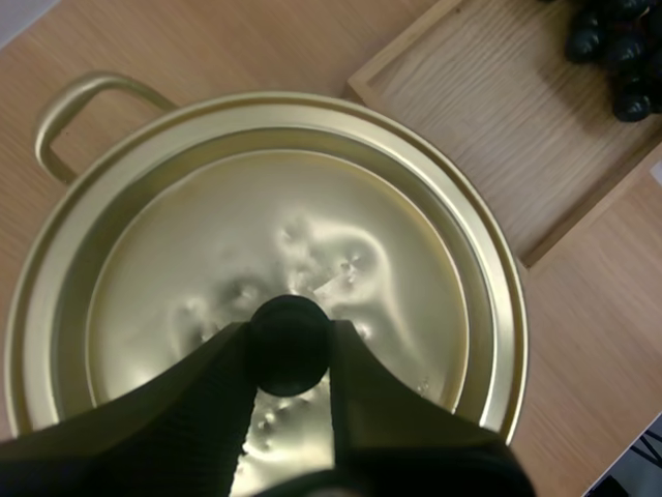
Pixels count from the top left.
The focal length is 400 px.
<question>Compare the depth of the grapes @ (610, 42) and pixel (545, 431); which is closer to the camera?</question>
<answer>the grapes @ (610, 42)</answer>
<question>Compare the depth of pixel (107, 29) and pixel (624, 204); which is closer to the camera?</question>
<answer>pixel (107, 29)</answer>
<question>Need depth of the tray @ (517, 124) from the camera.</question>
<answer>about 25.3 centimeters</answer>
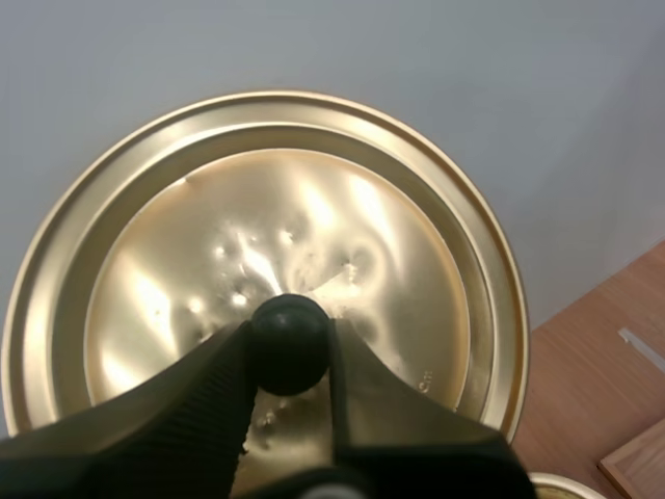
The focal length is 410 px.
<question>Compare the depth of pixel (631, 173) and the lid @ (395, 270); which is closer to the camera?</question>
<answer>the lid @ (395, 270)</answer>
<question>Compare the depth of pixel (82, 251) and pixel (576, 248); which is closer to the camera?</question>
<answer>pixel (82, 251)</answer>
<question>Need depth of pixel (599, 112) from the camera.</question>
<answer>about 28.4 centimeters</answer>
